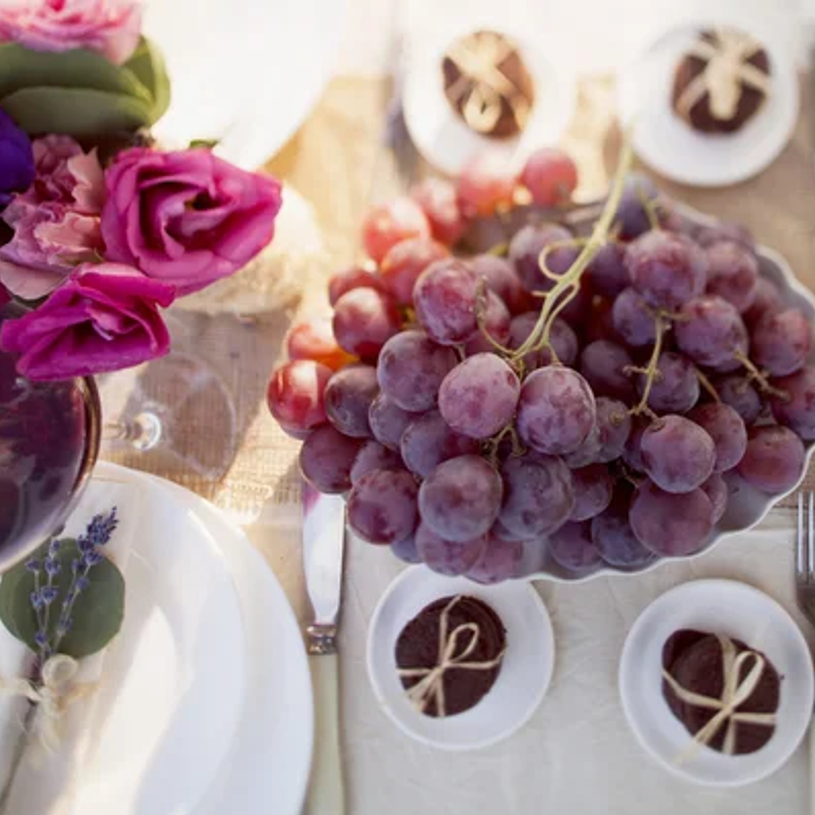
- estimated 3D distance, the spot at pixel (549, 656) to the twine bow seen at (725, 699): 82mm
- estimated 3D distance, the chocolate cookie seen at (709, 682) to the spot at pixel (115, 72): 350mm
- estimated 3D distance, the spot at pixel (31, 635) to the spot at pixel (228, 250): 202mm
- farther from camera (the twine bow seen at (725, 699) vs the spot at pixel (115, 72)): The twine bow seen at (725, 699)
